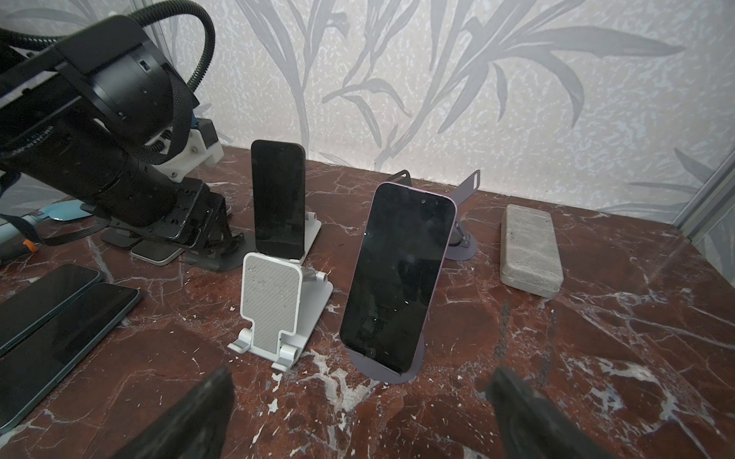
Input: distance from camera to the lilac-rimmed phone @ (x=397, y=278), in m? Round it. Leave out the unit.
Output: 0.22
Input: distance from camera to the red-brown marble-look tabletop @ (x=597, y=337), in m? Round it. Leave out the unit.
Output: 0.30
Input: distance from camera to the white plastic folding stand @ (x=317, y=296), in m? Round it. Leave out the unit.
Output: 0.32
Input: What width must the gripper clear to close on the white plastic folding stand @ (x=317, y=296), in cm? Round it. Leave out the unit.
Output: 8
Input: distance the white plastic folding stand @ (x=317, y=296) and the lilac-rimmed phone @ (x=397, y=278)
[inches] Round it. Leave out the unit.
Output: 5
